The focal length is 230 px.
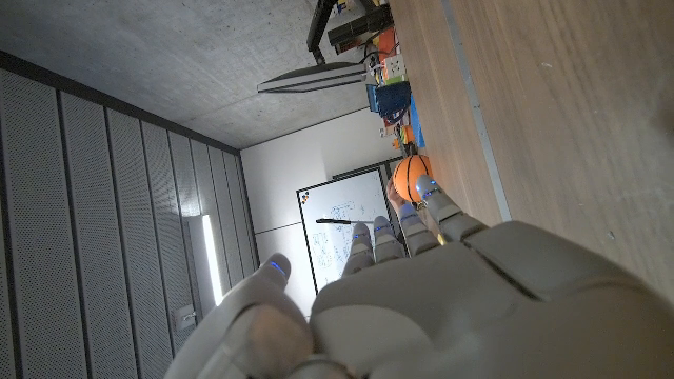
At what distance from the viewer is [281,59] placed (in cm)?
144.4

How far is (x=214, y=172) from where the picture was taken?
2.130 meters

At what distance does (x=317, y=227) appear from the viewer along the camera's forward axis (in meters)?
2.101

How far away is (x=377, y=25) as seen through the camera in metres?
0.627

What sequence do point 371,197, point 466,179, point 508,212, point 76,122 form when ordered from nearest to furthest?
point 508,212, point 466,179, point 76,122, point 371,197

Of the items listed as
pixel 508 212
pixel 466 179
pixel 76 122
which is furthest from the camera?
pixel 76 122

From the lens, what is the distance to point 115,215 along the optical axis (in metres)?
1.292

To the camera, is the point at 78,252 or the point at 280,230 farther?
the point at 280,230

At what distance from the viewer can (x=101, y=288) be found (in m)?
1.157

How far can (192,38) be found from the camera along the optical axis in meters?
1.172

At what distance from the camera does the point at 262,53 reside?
1.361 meters

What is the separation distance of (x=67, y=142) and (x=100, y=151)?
13.2 cm

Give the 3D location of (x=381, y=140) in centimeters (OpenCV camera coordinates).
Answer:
(43.8, -56.1, 234.4)

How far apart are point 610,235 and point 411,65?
0.443 meters

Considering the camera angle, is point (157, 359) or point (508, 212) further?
point (157, 359)

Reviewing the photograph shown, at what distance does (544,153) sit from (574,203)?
0.118ft

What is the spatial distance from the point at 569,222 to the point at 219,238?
2.199m

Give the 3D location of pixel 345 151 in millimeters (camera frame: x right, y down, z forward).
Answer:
(80, -470, 2380)

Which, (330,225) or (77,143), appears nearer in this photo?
(77,143)

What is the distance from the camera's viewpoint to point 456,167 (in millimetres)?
351

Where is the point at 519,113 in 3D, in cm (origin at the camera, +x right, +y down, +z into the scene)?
(14.0, -6.2, 18.0)

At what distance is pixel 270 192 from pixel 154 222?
1114mm

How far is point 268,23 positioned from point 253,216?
5.661 ft
